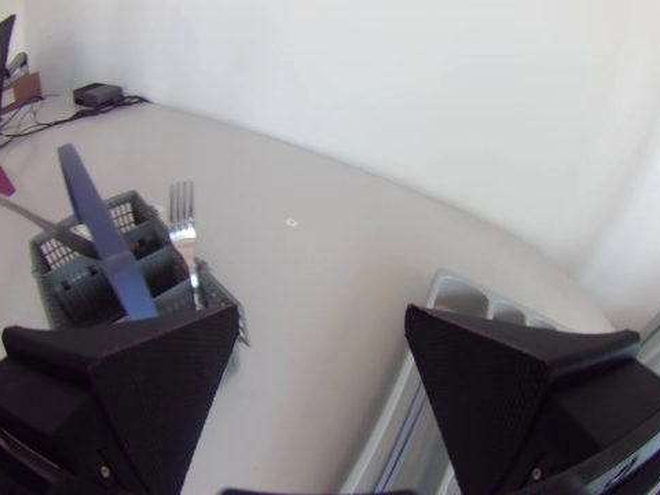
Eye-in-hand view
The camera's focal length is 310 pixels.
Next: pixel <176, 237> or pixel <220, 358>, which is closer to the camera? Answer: pixel <220, 358>
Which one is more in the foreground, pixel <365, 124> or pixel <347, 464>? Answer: pixel <347, 464>
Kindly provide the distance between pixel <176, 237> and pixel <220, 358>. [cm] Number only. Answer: 19.2
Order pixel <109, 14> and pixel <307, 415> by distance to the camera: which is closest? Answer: pixel <307, 415>
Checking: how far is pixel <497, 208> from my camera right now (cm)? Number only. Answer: 62.9
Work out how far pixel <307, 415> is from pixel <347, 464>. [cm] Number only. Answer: 6.6
